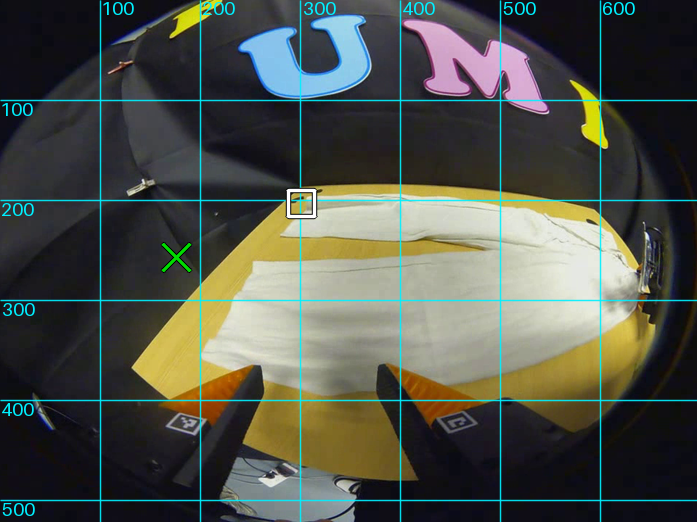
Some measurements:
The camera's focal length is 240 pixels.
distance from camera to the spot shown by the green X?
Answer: 619 mm
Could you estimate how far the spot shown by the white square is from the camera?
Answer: 624 mm
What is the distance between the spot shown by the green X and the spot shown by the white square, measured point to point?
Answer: 468 mm
